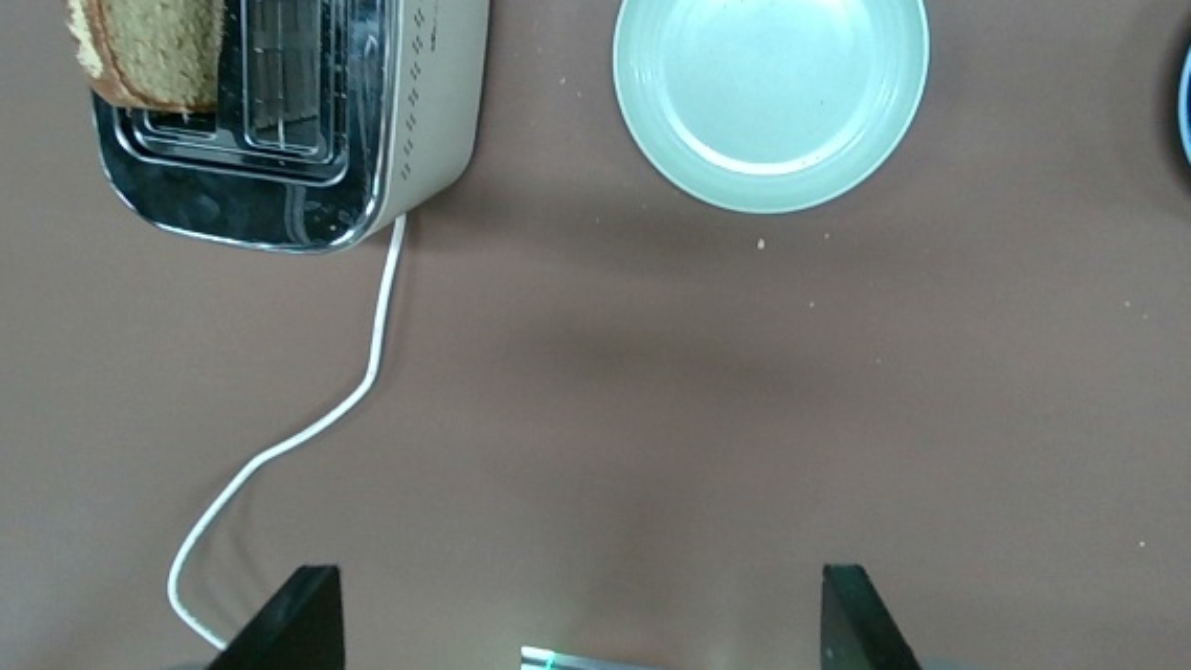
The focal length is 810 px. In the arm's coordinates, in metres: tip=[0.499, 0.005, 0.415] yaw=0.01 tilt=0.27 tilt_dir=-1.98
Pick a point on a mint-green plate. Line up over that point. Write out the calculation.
Mint-green plate: pixel (771, 30)
Spot straight below the gripper: (686, 170)
Gap right in the picture ≈ 0.054 m
Gap up in the picture ≈ 0.090 m
Picture right, in the arm's axes = (cos(yaw), sin(yaw)) = (cos(0.01), sin(0.01)) = (1.000, 0.010)
Picture up, in the arm's axes = (-sin(yaw), cos(yaw)) = (-0.010, 1.000)
Move = gap right × picture right + gap up × picture up = 0.054 × (1.000, 0.010) + 0.090 × (-0.010, 1.000) = (0.053, 0.091) m
Goal = tip + move = (0.499, 0.005) + (0.053, 0.091) = (0.552, 0.096) m
Distance to move = √(0.053² + 0.091²) = 0.105 m
Lined up already (within 0.02 m)? 0.105 ≥ 0.02, so no
